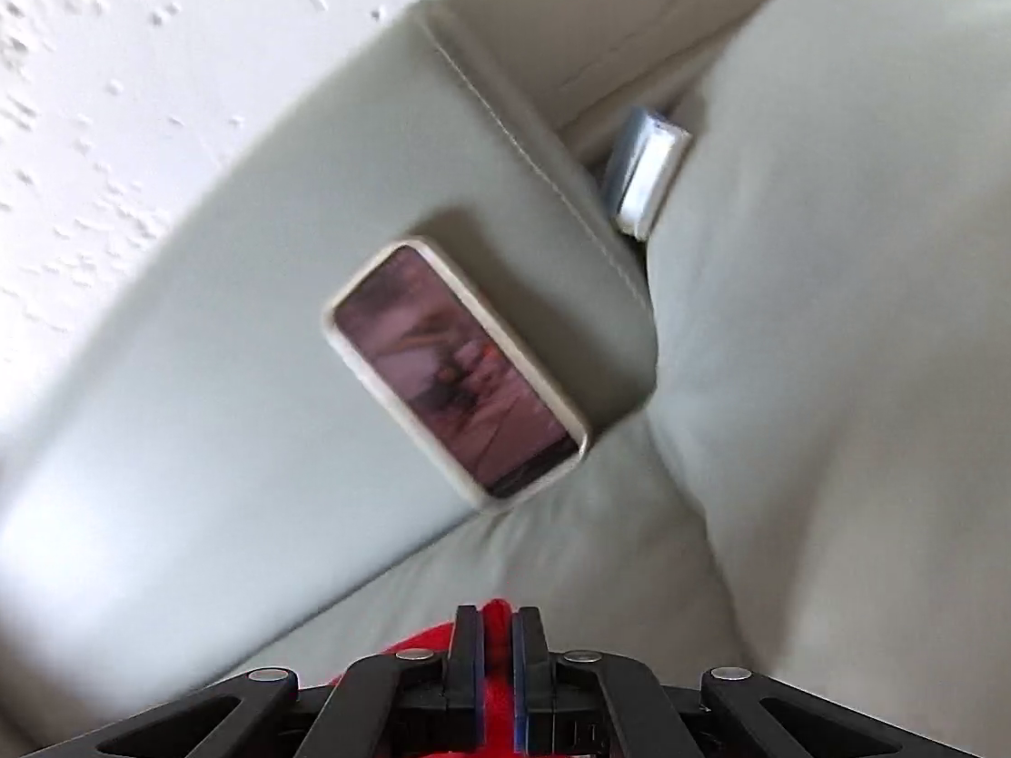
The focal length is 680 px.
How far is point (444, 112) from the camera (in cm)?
31.4
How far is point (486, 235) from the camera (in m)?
0.34
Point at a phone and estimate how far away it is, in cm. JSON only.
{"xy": [461, 379], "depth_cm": 36.4}
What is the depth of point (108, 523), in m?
0.48
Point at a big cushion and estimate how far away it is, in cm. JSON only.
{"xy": [947, 401], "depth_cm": 17.4}
